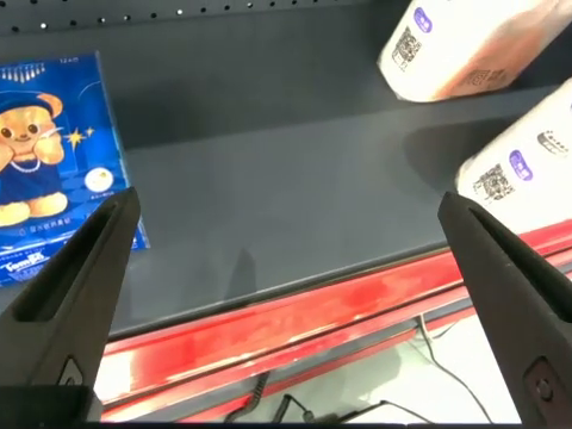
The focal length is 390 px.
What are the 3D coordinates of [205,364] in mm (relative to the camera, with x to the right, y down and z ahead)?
(-54, 100, 259)

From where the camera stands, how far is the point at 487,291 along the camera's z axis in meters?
0.10

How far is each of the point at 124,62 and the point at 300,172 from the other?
19.4 centimetres

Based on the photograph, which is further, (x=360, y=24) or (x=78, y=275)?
(x=360, y=24)

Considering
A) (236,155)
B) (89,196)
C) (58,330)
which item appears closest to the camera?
(58,330)

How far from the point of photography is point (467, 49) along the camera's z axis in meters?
0.34

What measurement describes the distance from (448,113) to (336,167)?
5.70 inches

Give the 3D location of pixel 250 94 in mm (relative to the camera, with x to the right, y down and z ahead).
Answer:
(-33, -111, 366)

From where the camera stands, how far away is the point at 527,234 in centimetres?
35.0

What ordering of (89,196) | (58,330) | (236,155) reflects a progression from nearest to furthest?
1. (58,330)
2. (89,196)
3. (236,155)

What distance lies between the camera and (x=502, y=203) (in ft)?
1.06

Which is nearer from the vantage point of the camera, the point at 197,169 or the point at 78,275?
the point at 78,275

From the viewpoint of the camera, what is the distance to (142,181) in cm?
30.1

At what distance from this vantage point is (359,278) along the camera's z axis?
29.7 cm

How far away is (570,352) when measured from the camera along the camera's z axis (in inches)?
3.00

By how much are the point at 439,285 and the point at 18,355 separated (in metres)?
0.31

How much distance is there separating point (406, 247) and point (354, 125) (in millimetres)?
124

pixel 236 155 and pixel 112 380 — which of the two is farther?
pixel 236 155

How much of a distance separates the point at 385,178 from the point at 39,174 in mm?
264

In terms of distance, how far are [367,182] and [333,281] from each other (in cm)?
9.8

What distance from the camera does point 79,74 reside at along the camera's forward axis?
27.4 centimetres

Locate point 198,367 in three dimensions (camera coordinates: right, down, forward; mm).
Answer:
(-59, 102, 257)

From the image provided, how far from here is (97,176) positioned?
0.777ft
